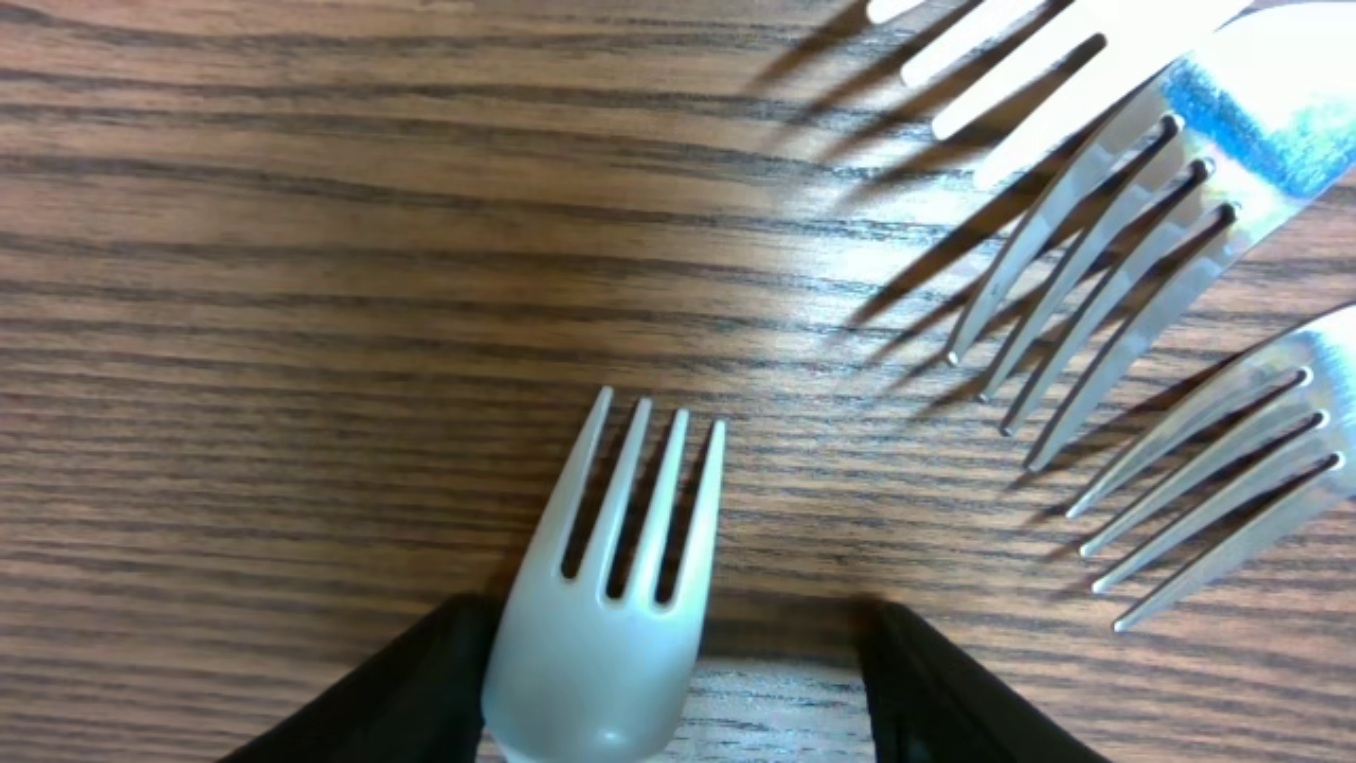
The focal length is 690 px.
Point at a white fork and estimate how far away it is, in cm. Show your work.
Pixel: (596, 653)
Edge pixels: (522, 564), (704, 613)
Span in pixels = √((704 - 522)² + (613 - 564)²) = 188 px
Actual span ≈ 2.5 cm
Depth = focal length · actual span / span in pixels = 690 · 2.5 / 188 = 9.2 cm
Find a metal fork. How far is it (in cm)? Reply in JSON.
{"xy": [1301, 363], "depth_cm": 8.9}
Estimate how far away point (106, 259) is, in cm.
8.9
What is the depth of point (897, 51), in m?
0.083
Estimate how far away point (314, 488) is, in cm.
9.4
